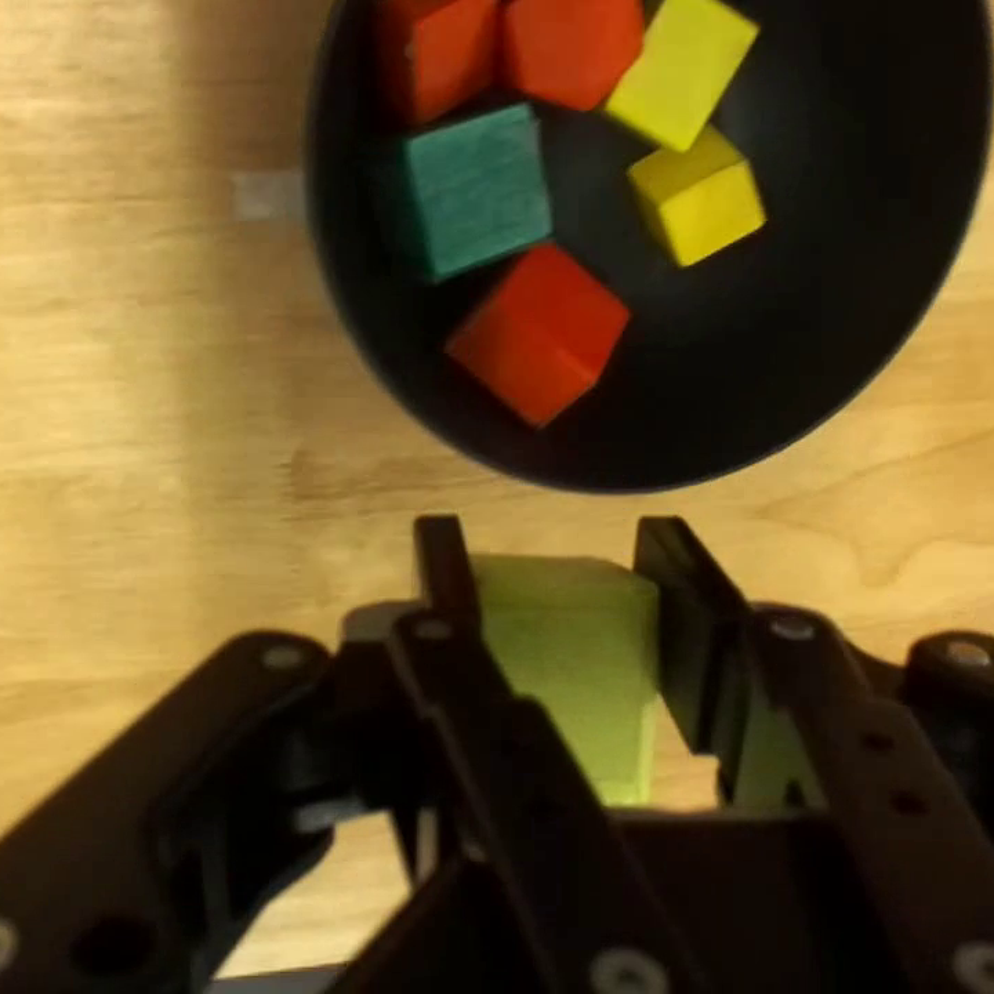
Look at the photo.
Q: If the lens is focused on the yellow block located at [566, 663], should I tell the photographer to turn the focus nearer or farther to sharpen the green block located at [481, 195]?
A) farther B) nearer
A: A) farther
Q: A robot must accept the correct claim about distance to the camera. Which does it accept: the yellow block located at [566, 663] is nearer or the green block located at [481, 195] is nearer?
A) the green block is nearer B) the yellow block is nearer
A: B) the yellow block is nearer
